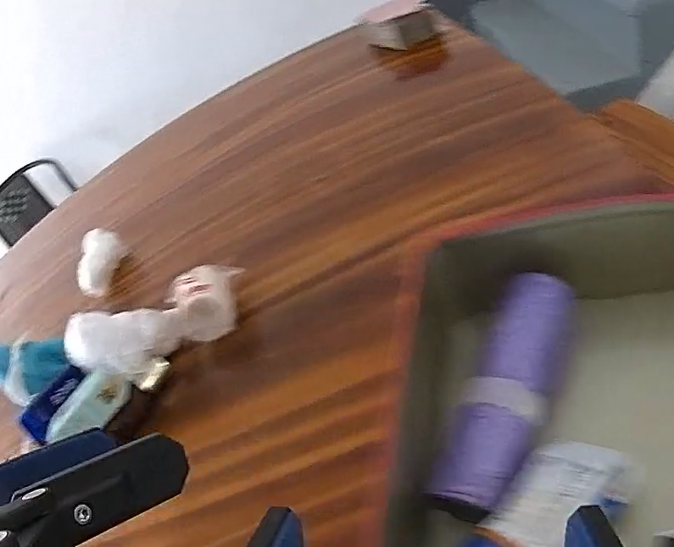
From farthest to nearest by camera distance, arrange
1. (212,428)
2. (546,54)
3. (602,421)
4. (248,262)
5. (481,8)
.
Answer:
(481,8)
(546,54)
(248,262)
(212,428)
(602,421)

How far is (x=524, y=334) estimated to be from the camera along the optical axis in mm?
203

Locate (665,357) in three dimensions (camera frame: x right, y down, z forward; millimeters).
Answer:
(143, 32, 194)

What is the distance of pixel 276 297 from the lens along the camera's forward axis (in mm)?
351

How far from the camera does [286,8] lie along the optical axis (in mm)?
1769

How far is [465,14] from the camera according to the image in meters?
1.79

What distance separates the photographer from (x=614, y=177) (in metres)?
0.29

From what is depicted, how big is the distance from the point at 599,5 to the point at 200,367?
51.75 inches

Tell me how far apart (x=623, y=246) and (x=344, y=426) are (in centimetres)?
16.0

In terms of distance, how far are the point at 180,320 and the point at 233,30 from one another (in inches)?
70.43

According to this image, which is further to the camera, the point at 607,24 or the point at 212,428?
the point at 607,24

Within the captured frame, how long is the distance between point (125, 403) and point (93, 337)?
4.9cm

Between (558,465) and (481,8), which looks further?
(481,8)

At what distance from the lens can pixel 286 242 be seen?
1.289 ft

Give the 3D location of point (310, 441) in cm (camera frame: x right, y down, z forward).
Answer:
(-1.5, 8.4, 25.5)

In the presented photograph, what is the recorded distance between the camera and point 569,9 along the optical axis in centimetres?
132.4

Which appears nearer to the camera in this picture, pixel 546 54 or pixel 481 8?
pixel 546 54

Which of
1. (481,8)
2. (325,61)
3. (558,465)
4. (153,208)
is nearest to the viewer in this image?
(558,465)

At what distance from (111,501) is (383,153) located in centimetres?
35.9

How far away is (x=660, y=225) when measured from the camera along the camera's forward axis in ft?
0.65

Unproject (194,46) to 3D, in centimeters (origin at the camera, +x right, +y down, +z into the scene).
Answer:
(-57.1, -89.1, 183.8)

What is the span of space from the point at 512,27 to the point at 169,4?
3.985ft

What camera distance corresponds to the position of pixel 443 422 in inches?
8.44
